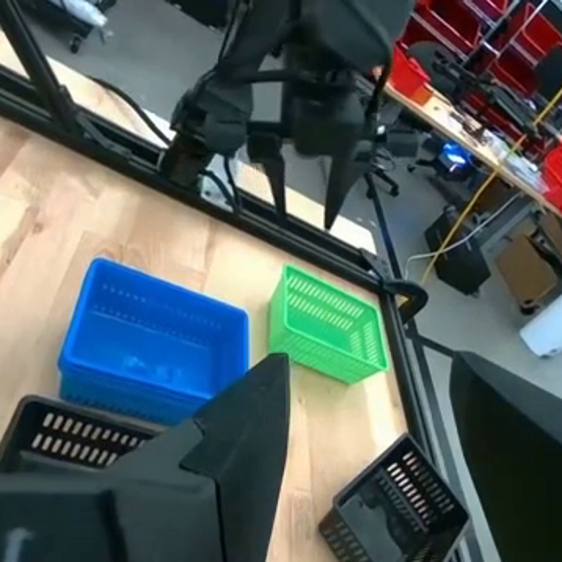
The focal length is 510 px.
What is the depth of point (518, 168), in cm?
254.4
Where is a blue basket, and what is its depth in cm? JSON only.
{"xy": [156, 343], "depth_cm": 49.0}
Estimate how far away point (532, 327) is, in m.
2.94
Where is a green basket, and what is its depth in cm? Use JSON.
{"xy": [347, 324], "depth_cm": 67.6}
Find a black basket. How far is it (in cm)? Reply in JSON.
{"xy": [397, 518], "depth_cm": 52.5}
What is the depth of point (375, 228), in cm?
290.3
